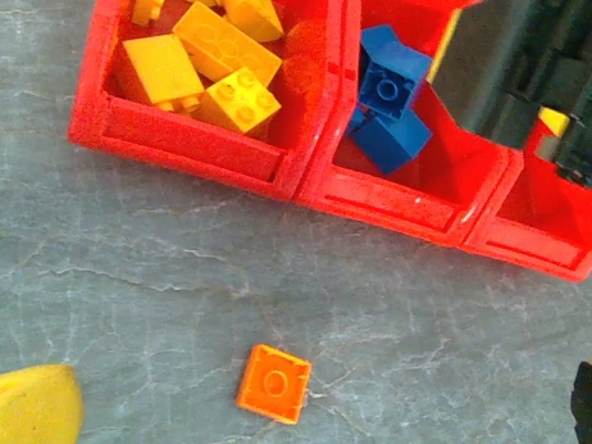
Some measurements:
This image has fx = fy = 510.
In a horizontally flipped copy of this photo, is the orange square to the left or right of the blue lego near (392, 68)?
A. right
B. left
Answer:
A
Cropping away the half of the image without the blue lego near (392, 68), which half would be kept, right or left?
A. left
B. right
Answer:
B
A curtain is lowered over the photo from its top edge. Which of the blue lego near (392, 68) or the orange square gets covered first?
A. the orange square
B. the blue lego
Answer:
B
